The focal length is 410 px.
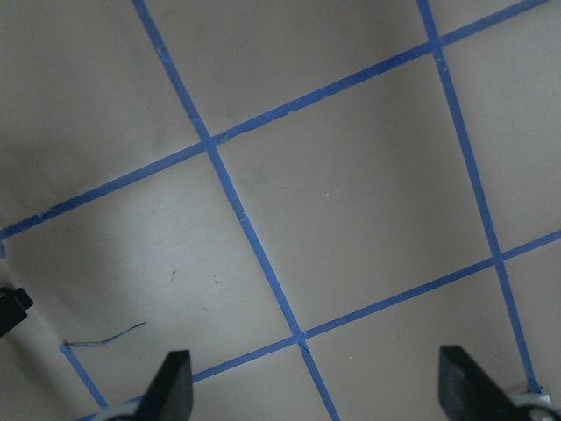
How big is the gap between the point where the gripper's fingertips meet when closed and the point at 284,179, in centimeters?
27.2

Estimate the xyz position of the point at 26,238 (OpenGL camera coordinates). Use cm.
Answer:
(-26.5, -2.9, -42.1)

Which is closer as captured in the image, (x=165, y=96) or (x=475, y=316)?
(x=165, y=96)

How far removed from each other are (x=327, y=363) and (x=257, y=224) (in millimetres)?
191

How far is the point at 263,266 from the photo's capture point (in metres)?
0.442

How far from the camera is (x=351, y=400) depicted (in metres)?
0.497

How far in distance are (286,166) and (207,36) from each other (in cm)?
14.2

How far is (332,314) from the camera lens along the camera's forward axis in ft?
1.517

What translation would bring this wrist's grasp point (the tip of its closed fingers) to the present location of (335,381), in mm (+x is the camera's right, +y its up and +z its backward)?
(52, -146, -328)

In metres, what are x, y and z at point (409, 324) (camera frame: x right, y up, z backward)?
(0.147, -0.131, -0.471)

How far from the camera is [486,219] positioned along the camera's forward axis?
43.9 cm

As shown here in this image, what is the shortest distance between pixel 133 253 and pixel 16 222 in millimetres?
121

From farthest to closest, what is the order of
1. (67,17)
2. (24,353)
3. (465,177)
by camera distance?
1. (24,353)
2. (465,177)
3. (67,17)

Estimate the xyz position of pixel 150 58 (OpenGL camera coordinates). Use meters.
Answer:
(-0.123, 0.142, -0.379)

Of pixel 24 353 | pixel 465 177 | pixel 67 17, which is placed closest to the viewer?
pixel 67 17

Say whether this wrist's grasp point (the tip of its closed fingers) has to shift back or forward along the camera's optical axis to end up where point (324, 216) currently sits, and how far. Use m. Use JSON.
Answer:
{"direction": "forward", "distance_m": 0.270}

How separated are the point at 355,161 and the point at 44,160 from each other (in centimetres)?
30.9

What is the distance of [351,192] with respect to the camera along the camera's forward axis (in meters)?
0.424

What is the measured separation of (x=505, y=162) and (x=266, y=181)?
248mm

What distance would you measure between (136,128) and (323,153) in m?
0.185

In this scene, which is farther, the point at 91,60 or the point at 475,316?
the point at 475,316

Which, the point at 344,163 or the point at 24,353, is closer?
the point at 344,163

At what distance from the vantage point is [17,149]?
39.6 centimetres

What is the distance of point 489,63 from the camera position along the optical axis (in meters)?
0.394

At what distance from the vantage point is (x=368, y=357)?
0.481 meters

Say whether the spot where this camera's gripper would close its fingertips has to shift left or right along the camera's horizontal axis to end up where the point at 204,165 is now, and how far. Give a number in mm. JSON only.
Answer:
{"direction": "left", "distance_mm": 90}

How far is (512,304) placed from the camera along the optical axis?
0.470 metres
